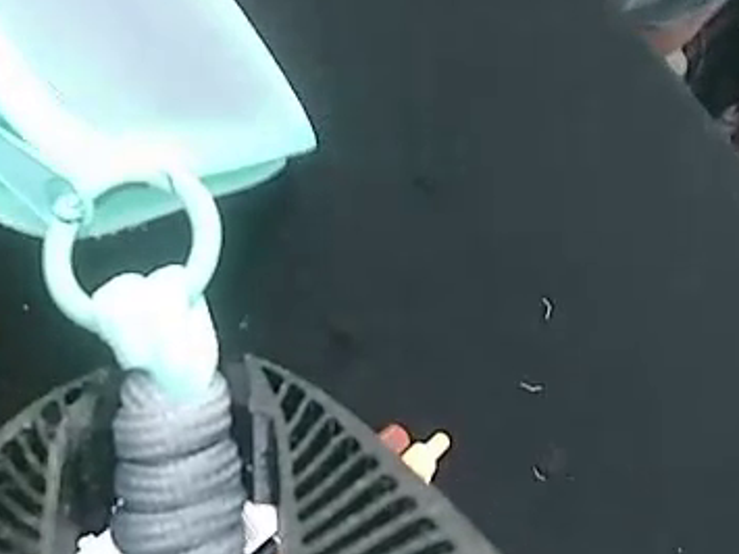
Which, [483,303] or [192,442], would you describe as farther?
[483,303]

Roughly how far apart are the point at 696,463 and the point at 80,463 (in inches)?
12.82

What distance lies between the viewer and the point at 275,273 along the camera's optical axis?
1.025 feet

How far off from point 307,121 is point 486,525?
15.2 cm

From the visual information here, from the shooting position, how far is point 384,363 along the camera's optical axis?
0.323 m

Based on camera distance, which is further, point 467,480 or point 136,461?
point 467,480

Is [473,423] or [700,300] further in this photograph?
[700,300]

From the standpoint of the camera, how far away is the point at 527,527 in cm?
33.0

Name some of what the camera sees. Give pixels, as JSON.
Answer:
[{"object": "ring", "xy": [128, 228]}]

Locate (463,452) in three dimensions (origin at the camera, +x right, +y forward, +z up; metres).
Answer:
(0.031, 0.327, -0.059)

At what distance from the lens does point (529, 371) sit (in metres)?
0.359

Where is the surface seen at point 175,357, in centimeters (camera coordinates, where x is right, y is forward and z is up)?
(-2.4, 11.7, -1.0)

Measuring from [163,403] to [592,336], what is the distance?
29.0cm

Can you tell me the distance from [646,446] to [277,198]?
0.561 feet

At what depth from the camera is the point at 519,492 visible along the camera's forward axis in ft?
1.096

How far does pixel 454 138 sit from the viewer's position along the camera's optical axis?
0.386m

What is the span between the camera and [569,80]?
44.2cm

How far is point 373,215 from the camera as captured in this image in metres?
0.347
